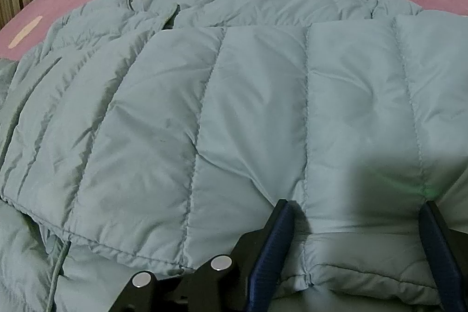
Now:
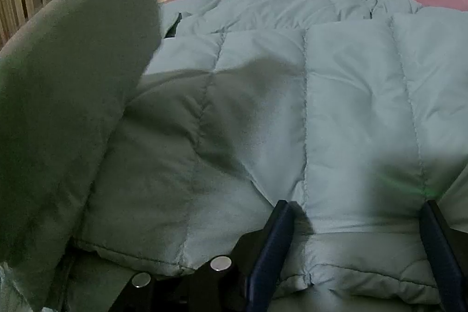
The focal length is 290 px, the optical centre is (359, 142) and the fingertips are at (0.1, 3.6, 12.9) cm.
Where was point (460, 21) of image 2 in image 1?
[462, 25]
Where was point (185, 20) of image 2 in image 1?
[184, 12]
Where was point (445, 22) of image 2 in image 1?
[448, 26]
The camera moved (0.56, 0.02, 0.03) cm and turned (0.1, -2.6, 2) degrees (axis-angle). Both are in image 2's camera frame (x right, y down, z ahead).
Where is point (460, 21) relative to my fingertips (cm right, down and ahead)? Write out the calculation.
In image 1: (462, 25)
Lens distortion: too large to triangulate
Depth ≈ 15.8 cm
Right of the camera ≈ 6.2 cm
Down from the camera ≈ -7.4 cm
From the fingertips = (right, down, depth) - fingertips = (6.2, -7.4, 15.8) - (0.1, 3.6, 12.9) = (6.1, -11.0, 2.9) cm
Is that point where the fingertips would close? no
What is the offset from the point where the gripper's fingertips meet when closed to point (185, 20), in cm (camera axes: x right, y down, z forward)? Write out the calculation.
In image 1: (184, 12)
Lens distortion: too large to triangulate
Depth ≈ 16.9 cm
Right of the camera ≈ -12.6 cm
Down from the camera ≈ -8.8 cm
From the fingertips = (right, down, depth) - fingertips = (-12.6, -8.8, 16.9) - (0.1, 3.6, 12.9) = (-12.7, -12.4, 4.0) cm
Is that point where the fingertips would close? no
